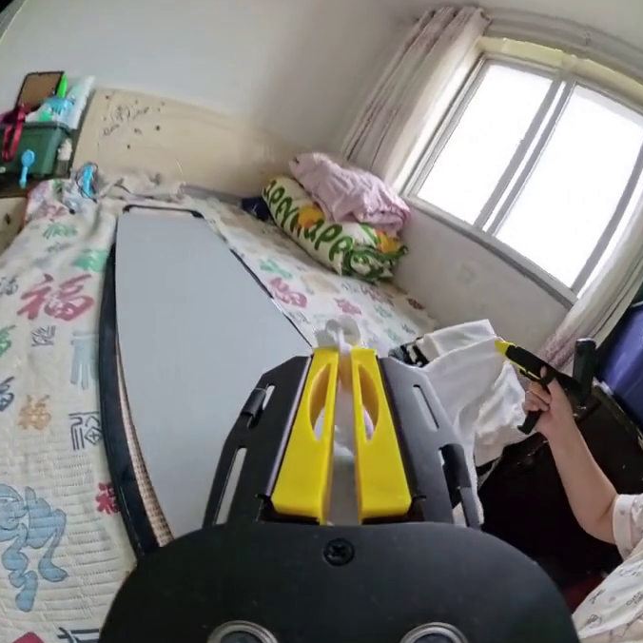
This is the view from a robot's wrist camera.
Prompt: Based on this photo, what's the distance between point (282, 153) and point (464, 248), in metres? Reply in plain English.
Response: I'd say 2.11 m.

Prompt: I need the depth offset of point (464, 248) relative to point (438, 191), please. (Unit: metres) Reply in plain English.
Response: Roughly -0.48 m.

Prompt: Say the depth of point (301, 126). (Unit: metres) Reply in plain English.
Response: 2.51 m from the camera.

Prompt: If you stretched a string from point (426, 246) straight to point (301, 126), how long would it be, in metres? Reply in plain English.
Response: Around 1.92 m, point to point.

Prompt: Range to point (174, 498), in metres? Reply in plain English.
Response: Roughly 0.36 m.

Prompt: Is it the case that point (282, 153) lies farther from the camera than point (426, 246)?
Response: yes

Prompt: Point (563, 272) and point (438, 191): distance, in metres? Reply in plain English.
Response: roughly 1.40 m

